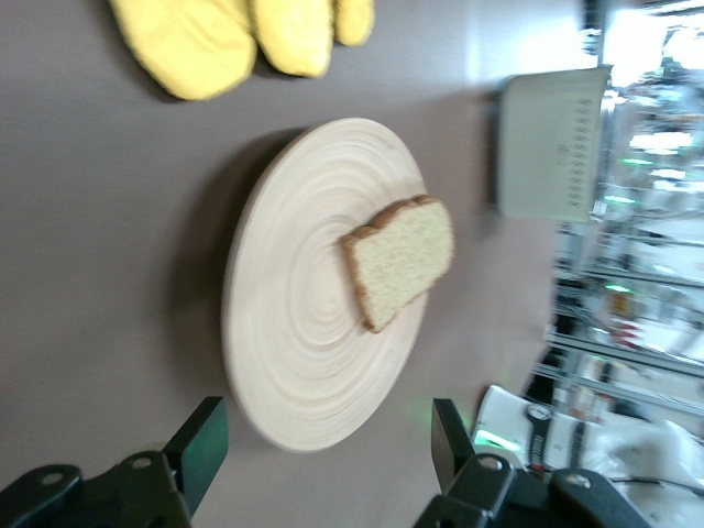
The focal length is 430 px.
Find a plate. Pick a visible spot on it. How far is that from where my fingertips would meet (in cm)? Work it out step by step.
Where the fingertips would meet: pixel (328, 429), depth ≈ 16.4 cm
Plate: pixel (308, 330), depth ≈ 39.1 cm
Ahead = object depth − fingertip depth = 39.1 − 16.4 = 22.7 cm
Right of the fingertips ≈ -3.3 cm
Down from the fingertips ≈ -0.6 cm
Total distance = √(ahead² + right² + down²) = √(22.7² + (-3.3)² + (-0.6)²) = 22.9 cm
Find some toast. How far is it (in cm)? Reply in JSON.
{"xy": [402, 262], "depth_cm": 45.5}
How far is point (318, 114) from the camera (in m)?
0.382
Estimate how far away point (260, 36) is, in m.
0.294
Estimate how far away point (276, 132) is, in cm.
34.6
